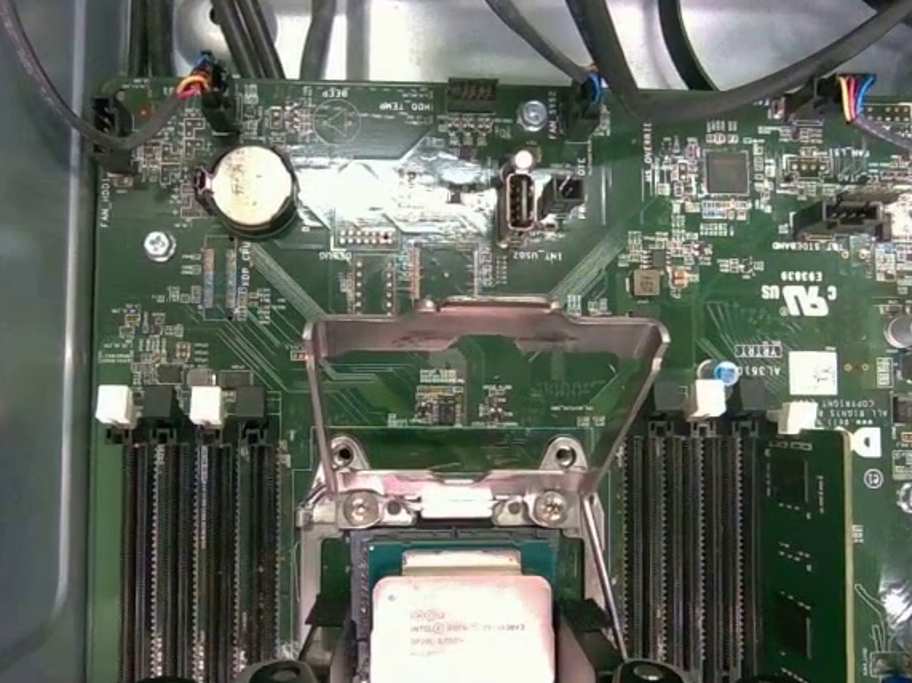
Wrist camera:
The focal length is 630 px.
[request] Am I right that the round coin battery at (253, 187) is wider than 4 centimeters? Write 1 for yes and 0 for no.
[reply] 0
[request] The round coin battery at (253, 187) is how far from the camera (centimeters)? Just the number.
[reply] 15.6
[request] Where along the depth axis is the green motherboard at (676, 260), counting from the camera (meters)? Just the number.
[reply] 0.166
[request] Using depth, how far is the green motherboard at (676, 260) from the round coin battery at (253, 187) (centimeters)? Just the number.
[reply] 11.0
